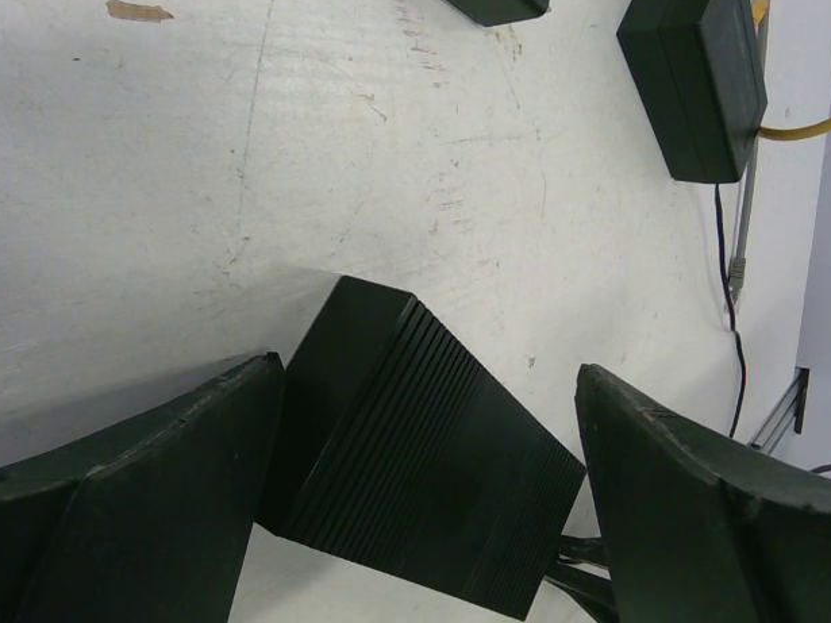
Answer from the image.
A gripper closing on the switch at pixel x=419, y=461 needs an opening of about 7 centimetres.
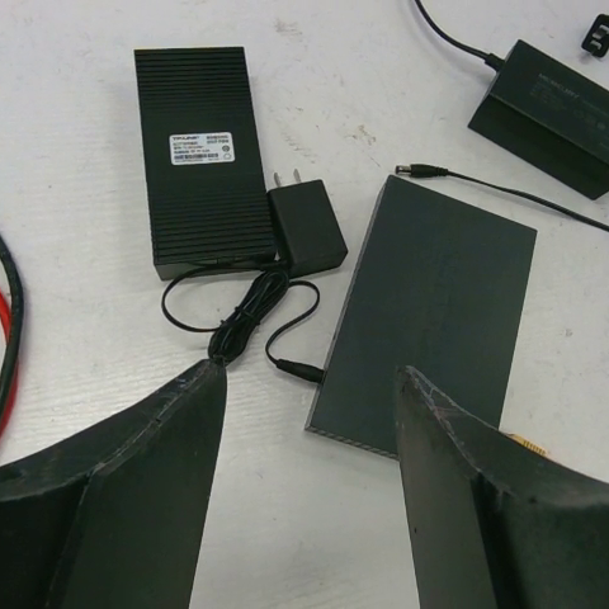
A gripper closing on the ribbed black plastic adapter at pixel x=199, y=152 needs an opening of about 7 centimetres.
